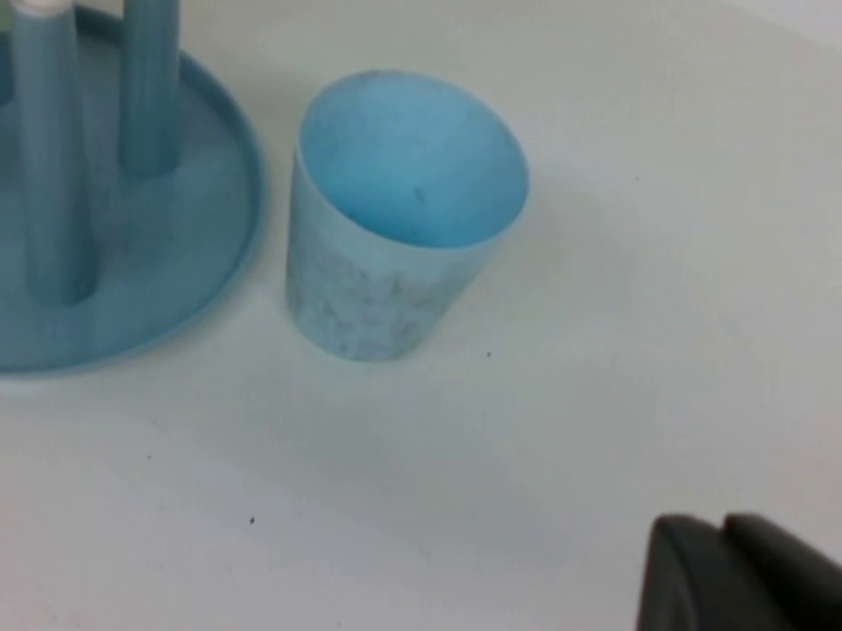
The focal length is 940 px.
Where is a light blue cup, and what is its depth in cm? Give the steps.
Position in the image: (410, 174)
Opposite edges: (399, 354), (417, 75)
Apparent size = sqrt((417 - 399)**2 + (354 - 75)**2) = 280 px
Actual size ~ 10.0 cm
Distance = focal length * actual size / apparent size = 940 * 10.0 / 280 = 33.6 cm
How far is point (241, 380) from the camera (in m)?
0.346
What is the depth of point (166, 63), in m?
0.349
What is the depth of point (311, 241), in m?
0.306
